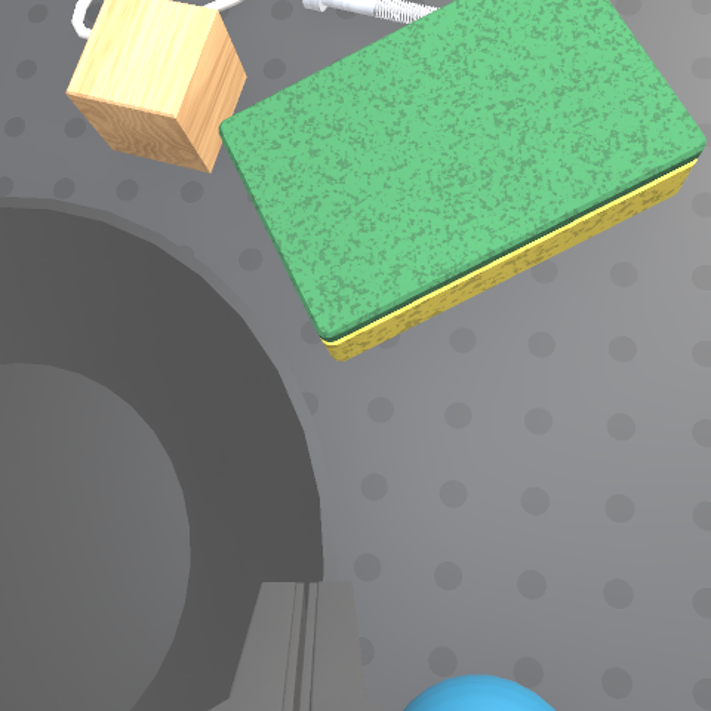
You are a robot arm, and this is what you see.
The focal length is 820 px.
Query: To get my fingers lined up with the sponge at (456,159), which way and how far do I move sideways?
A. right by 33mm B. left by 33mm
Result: A
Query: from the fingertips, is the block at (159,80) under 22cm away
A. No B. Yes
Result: B
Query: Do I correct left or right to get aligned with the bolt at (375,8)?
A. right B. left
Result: A
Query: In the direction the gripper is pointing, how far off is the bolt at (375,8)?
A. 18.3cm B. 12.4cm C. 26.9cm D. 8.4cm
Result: B
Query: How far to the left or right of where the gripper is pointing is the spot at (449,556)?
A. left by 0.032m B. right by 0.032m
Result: B
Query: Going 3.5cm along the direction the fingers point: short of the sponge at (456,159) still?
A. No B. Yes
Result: B
